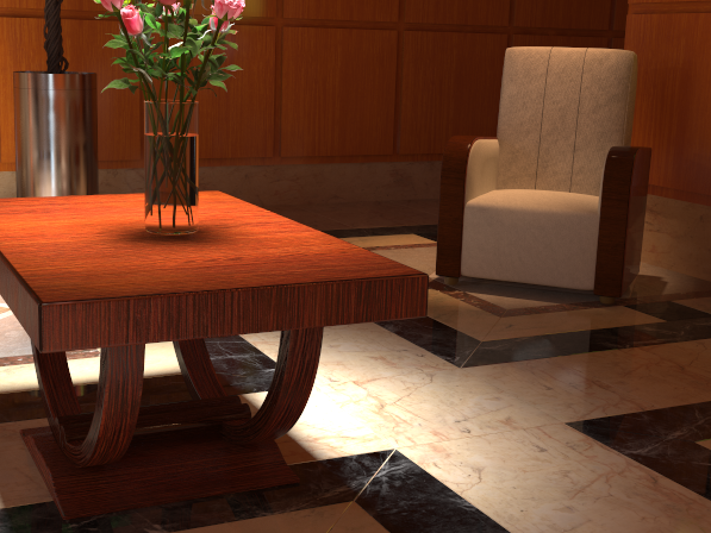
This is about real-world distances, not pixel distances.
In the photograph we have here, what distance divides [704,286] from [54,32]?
124 inches

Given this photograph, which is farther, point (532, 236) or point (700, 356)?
point (532, 236)

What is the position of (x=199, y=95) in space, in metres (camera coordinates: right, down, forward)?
(-0.88, -0.96, 5.90)

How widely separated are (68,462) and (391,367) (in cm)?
119

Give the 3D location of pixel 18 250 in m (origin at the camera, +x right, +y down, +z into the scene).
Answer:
(-0.67, -0.03, 2.07)

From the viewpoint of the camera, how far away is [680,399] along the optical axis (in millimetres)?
3015

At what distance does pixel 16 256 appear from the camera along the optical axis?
79.3 inches

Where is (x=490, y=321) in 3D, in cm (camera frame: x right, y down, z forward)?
(48, 20, 378)

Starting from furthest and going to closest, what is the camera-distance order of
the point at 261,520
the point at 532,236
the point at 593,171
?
the point at 593,171, the point at 532,236, the point at 261,520

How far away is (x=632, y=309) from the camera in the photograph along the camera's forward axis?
4.03 metres

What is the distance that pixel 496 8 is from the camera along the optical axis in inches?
262

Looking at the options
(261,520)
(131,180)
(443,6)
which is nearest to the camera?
(261,520)

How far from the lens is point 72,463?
7.32 feet

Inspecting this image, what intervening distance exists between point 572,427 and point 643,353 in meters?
0.80

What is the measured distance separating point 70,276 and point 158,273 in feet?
0.52

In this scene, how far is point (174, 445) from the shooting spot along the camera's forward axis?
2395mm

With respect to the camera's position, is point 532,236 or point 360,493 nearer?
point 360,493

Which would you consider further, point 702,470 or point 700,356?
point 700,356

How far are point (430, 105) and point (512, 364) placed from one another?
3567 millimetres

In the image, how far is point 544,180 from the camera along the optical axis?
4.45m

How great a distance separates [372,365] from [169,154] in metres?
1.20

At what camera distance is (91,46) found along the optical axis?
18.3 feet

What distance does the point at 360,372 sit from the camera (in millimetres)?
3132
